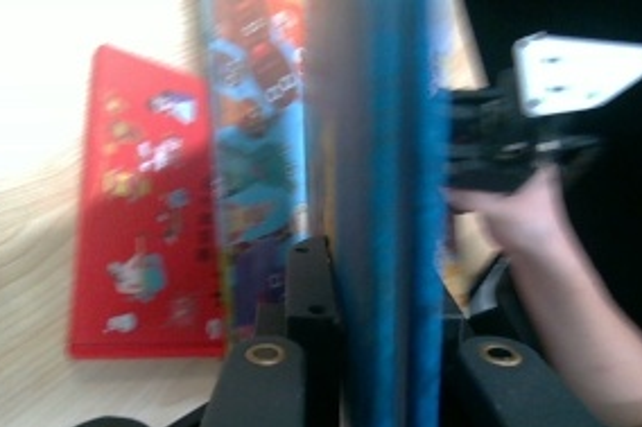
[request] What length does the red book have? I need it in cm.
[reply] Roughly 17.4 cm.
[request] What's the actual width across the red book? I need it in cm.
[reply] Roughly 8.0 cm.
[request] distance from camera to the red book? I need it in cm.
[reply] Roughly 28.6 cm.
